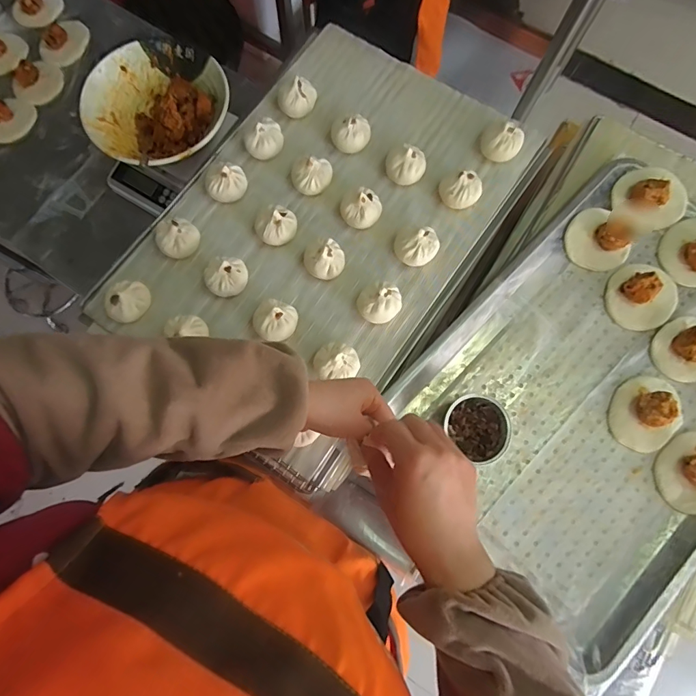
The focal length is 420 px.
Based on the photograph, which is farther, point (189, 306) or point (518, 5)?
point (518, 5)

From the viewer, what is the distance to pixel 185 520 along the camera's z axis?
0.841 ft

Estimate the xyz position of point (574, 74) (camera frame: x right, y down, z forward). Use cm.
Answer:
(78.4, -95.4, 151.5)

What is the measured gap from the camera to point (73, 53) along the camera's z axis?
0.737 m

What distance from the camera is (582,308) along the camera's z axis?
0.582 metres

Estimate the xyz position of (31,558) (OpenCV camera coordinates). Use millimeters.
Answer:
(-150, 100, 187)

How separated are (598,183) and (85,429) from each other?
676 mm

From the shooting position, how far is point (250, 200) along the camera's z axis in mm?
588

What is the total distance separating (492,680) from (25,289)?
4.937ft

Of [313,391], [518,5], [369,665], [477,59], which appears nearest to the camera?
[369,665]

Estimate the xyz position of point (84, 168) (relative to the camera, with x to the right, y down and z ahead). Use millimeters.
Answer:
(-458, -310, 697)

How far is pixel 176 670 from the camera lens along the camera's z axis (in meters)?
0.170

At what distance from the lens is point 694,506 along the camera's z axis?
0.521 m

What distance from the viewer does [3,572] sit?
0.573 feet

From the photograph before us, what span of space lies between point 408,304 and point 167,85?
525 millimetres

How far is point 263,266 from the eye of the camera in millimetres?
569

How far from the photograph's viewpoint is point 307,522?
1.420ft

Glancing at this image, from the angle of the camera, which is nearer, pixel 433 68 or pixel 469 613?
pixel 469 613

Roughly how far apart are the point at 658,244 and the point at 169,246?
2.167ft

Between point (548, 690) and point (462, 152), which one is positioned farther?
point (462, 152)

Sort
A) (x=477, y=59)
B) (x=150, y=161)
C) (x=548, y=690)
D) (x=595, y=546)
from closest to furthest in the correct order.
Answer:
(x=548, y=690) → (x=595, y=546) → (x=150, y=161) → (x=477, y=59)

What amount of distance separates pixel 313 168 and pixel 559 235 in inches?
13.68

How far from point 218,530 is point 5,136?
2.688 feet
